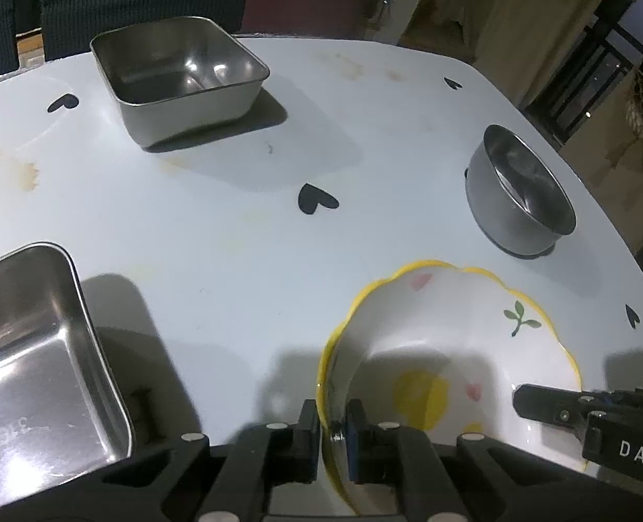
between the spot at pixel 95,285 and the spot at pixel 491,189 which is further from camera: I'd go with the spot at pixel 491,189.
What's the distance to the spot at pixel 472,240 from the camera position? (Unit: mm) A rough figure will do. It's 271 mm away.
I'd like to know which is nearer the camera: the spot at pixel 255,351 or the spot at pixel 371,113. The spot at pixel 255,351 is in front.
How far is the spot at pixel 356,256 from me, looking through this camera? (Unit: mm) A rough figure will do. Estimated at 230 mm.
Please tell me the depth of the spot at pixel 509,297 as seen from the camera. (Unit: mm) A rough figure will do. About 187 mm.
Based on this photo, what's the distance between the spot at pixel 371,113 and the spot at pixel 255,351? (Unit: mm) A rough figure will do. approx 246 mm
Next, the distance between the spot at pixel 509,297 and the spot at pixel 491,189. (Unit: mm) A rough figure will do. That's roughly 102 mm.
